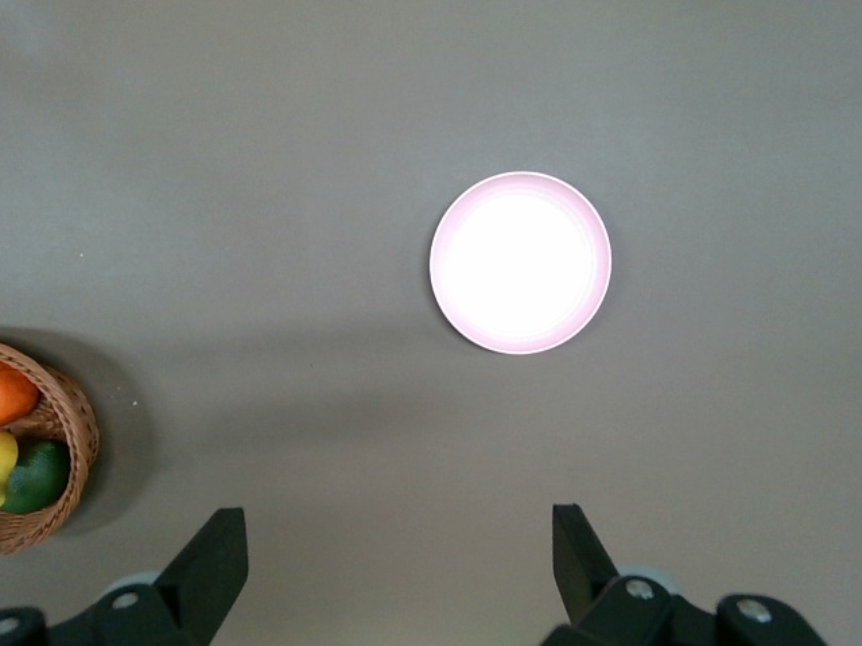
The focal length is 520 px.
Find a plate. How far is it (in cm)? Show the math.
Position in the image: (521, 245)
Endpoints: (520, 172), (520, 353)
Size in the image = 353 − 172 = 181 px
Physical size ≈ 19.8 cm
Distance from the camera = focal length × physical size ÷ size in the image = 520 × 19.8 ÷ 181 = 56.9 cm
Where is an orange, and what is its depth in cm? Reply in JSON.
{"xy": [19, 393], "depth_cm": 54.6}
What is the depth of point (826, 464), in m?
0.623
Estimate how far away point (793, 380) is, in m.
0.608
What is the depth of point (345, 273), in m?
0.591
